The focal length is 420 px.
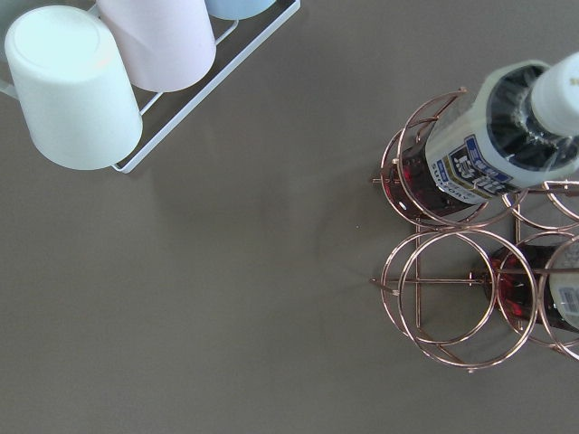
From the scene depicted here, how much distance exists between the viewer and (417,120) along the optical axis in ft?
1.227

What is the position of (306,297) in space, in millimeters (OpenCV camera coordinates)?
(14, 70, 373)

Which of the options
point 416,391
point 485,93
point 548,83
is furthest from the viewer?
point 416,391

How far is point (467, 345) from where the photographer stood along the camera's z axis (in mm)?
368

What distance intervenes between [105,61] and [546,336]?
402 mm

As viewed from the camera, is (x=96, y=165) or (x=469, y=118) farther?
(x=96, y=165)

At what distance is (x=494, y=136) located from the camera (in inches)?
8.28

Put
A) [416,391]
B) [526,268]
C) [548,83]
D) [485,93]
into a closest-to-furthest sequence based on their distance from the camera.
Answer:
[548,83] < [485,93] < [526,268] < [416,391]

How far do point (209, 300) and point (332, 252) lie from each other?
11.8cm

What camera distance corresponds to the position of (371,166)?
376 millimetres

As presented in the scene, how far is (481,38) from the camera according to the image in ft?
1.236

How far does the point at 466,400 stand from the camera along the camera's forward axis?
36.6 cm

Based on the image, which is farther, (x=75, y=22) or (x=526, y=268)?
(x=526, y=268)

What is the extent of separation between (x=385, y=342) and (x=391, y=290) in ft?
0.151

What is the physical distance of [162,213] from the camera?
14.94 inches

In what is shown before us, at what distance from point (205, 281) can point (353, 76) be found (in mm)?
227

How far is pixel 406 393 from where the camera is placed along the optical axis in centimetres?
36.8

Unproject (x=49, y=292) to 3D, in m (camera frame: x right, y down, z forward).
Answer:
(-0.217, 0.066, 0.380)

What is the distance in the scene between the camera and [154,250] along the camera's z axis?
0.379 meters

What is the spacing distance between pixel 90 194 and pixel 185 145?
97 mm

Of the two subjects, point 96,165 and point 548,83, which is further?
point 96,165

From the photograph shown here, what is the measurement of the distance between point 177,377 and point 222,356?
0.143ft

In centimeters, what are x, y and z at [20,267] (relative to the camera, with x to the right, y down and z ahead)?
(-24.5, 4.3, 38.1)
